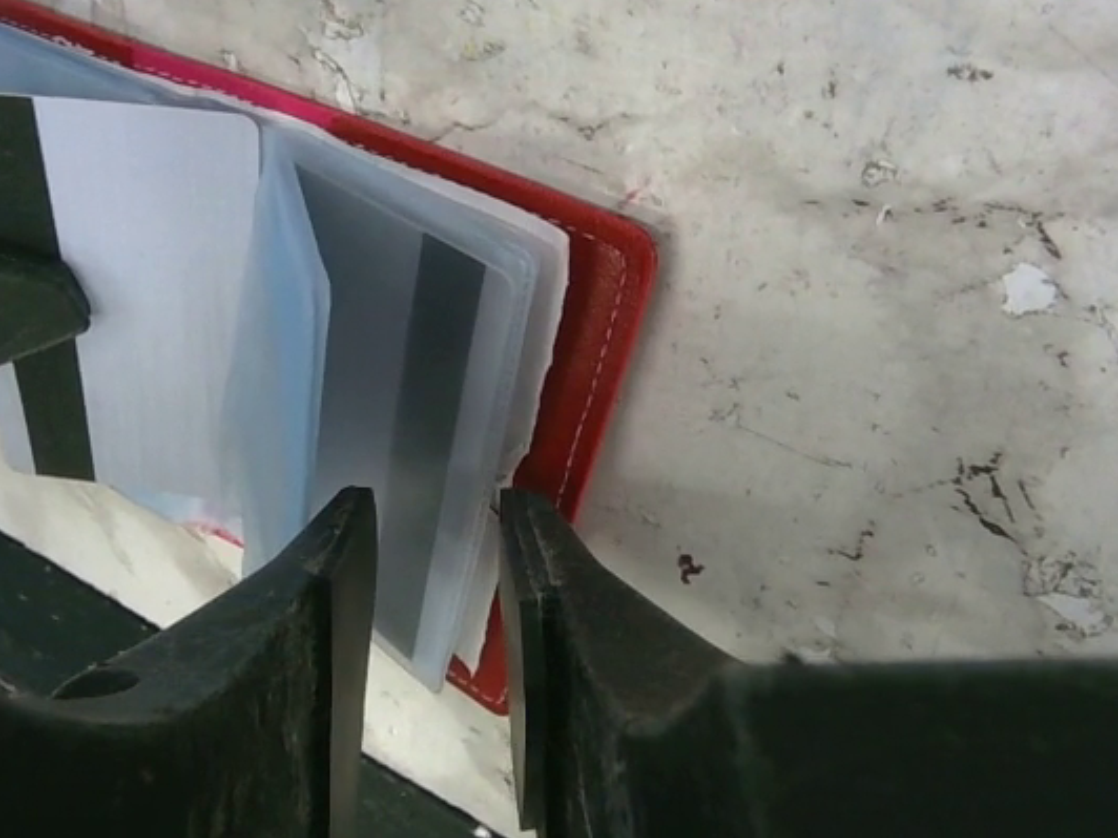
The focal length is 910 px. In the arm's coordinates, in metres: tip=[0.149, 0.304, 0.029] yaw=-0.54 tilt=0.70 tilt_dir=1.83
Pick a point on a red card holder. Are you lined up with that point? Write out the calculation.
Red card holder: pixel (608, 242)
Going straight down, the gripper lands at: (461, 489)
Error right in the picture ≈ 0.020 m
Error up in the picture ≈ 0.044 m
Picture right, in the arm's axes = (cos(yaw), sin(yaw)) = (cos(-0.54), sin(-0.54)) = (0.858, -0.514)
Picture up, in the arm's axes = (-sin(yaw), cos(yaw)) = (0.514, 0.858)
Move = error right × picture right + error up × picture up = 0.020 × (0.858, -0.514) + 0.044 × (0.514, 0.858) = (0.040, 0.027) m
New position = tip + move = (0.149, 0.304) + (0.040, 0.027) = (0.189, 0.331) m
Distance to move = √(0.040² + 0.027²) = 0.048 m
Lined up (within 0.02 m)? 0.048 ≥ 0.02, so no
